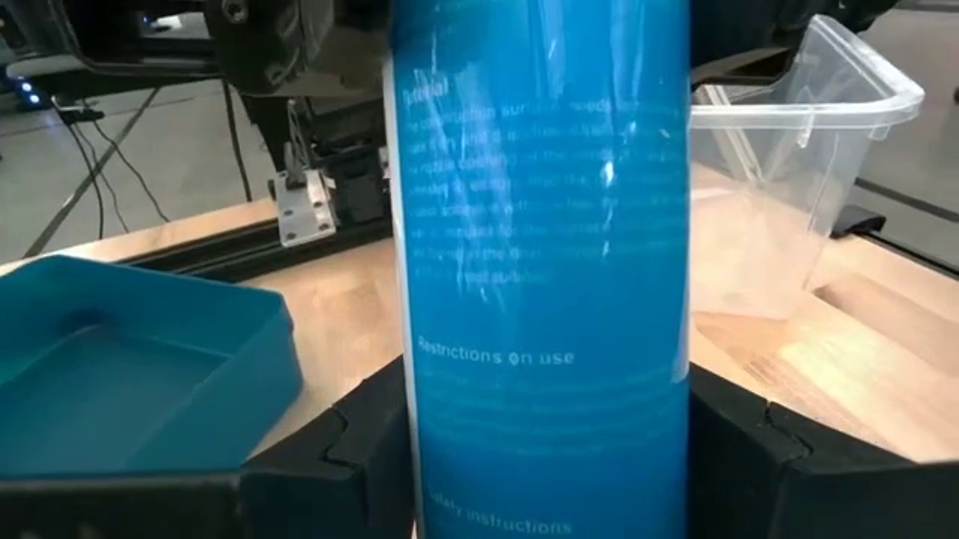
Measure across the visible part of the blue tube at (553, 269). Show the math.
Actual size ≈ 4.2 cm
Edges: (400, 269), (685, 269)
Size in pixels = 685 - 400 = 285 px
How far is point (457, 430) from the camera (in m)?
0.069
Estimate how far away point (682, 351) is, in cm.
7.2
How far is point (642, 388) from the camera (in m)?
0.067
